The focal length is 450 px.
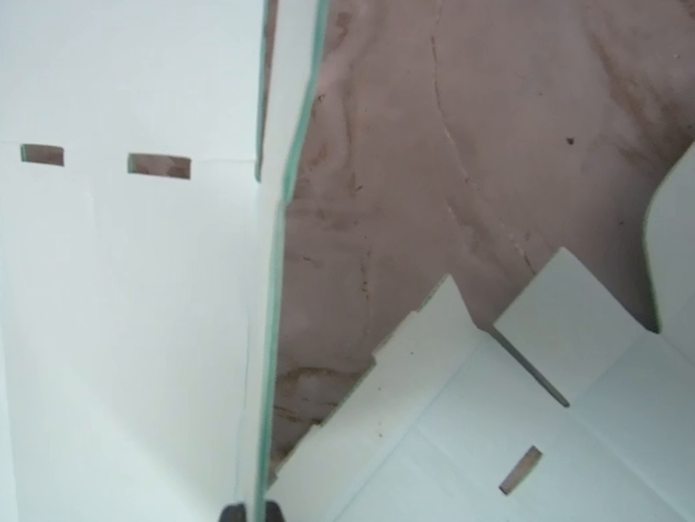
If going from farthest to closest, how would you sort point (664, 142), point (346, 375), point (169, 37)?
point (664, 142)
point (346, 375)
point (169, 37)

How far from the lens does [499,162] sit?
194 mm

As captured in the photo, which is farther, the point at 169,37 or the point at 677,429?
the point at 677,429

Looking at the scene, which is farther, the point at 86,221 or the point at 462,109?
the point at 462,109

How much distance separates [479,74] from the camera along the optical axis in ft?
0.642

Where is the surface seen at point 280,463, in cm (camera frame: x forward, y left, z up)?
(17.1, 2.7, -7.4)

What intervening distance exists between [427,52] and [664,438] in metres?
0.160

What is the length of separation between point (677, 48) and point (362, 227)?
0.137 meters

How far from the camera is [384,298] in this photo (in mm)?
183

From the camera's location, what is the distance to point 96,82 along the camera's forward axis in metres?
0.124

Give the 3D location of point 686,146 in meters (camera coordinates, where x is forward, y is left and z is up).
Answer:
(0.205, -0.124, 0.040)

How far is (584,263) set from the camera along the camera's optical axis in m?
0.195

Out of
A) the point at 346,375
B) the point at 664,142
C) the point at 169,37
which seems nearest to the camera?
the point at 169,37

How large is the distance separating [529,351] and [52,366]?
0.568ft

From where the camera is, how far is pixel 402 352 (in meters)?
0.182

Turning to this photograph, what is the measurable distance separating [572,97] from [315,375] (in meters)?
0.143

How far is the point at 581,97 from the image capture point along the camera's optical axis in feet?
0.658

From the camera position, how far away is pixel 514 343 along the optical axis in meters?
0.181

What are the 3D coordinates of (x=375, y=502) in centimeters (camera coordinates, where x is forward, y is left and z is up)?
(17.5, -0.9, -8.6)

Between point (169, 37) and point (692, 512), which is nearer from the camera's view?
point (169, 37)

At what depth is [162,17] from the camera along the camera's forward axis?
118mm

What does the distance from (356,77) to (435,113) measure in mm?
34

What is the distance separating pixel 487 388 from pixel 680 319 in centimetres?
7.1
